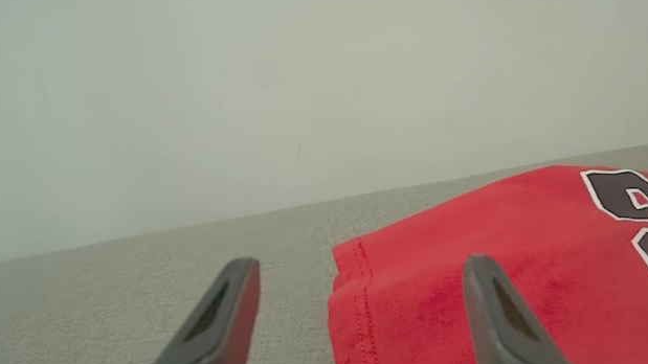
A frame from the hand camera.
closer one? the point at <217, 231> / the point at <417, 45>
The point at <217, 231> is in front.
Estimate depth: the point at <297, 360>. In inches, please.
About 11.3 inches from the camera.
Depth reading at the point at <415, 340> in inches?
About 8.2 inches from the camera.
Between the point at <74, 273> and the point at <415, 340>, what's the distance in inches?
My estimate is 13.2 inches.
